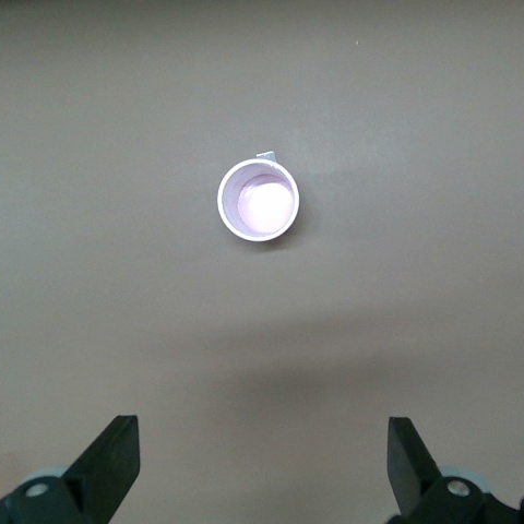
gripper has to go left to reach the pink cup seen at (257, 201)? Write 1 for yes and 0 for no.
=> 1
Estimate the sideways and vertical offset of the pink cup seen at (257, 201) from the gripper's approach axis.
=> left 3.5 cm, up 11.3 cm
